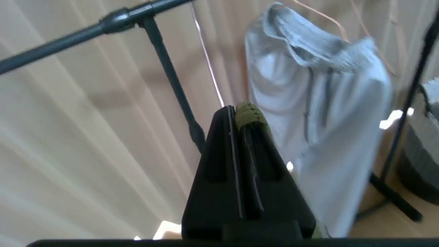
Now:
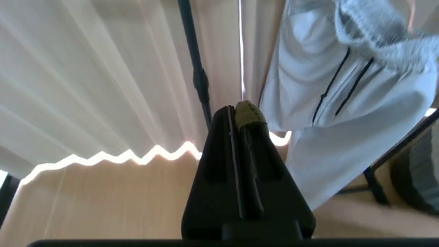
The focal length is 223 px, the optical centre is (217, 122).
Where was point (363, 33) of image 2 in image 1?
[315, 55]
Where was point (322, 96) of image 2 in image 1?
[305, 114]
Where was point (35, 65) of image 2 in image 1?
[35, 170]
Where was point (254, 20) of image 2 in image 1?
[227, 77]
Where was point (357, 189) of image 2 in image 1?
[377, 205]
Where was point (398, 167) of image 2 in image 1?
[403, 170]
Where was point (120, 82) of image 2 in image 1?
[119, 164]
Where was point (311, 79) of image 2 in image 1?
[290, 107]
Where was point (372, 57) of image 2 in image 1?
[329, 68]
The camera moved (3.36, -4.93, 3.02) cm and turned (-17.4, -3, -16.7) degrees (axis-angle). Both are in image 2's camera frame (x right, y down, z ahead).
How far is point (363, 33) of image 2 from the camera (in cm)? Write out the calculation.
Match in image 1: (315, 55)
Lens distortion: small
Without the rotation = (315, 55) rotated by (17.4, 3, 16.7) degrees = (372, 9)
Disparity in y = 9 - 33 = -24 px
Pixels from centre = 9 - 122 = -113 px
Depth = (focal length · move down - pixels from centre · move ahead) / disparity = (223 · (-4.93) - (-113) · 3.02) / (-24) = (-1099.39 - (-341.26)) / (-24) = -758.13 / (-24) = 31.6 cm
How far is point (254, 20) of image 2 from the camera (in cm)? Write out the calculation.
Match in image 1: (227, 77)
Lens distortion: small
Without the rotation = (227, 77) rotated by (17.4, 3, 16.7) degrees = (265, 7)
Disparity in y = 7 - 20 = -13 px
Pixels from centre = 7 - 122 = -115 px
Depth = (focal length · move down - pixels from centre · move ahead) / disparity = (223 · (-4.93) - (-115) · 3.02) / (-13) = (-1099.39 - (-347.3)) / (-13) = -752.09 / (-13) = 57.9 cm
